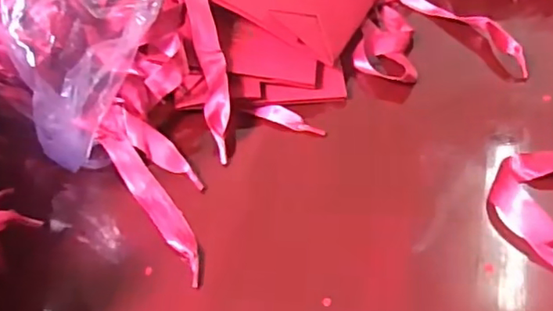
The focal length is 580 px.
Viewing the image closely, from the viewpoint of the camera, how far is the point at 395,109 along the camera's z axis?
47.0 centimetres

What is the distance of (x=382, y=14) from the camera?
550mm

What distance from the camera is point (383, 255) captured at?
373mm

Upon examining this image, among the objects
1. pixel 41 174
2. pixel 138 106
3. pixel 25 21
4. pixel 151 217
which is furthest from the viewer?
pixel 41 174

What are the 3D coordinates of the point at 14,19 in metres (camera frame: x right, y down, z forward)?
(-0.166, -0.087, 0.357)

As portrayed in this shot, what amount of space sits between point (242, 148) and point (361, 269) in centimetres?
13.3

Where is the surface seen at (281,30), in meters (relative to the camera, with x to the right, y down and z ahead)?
(0.004, -0.103, 0.468)

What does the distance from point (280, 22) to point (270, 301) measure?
0.225 meters

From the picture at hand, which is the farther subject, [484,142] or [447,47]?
[447,47]

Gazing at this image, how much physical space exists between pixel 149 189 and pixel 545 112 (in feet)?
1.013

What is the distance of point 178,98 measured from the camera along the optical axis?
46.6 centimetres

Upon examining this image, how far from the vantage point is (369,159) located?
0.430 meters

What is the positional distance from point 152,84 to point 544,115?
0.305 metres

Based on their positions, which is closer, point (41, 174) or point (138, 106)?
point (138, 106)

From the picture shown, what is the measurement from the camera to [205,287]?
1.202 ft

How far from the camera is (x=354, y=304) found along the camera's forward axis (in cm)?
35.3

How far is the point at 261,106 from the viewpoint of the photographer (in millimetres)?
467

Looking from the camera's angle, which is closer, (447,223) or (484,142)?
(447,223)

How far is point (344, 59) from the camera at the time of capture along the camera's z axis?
501mm

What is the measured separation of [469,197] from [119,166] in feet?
0.822

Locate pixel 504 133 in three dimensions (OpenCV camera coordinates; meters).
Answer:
(0.172, -0.017, 0.438)

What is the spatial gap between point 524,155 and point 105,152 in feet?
0.994

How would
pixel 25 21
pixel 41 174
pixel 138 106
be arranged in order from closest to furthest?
pixel 25 21
pixel 138 106
pixel 41 174
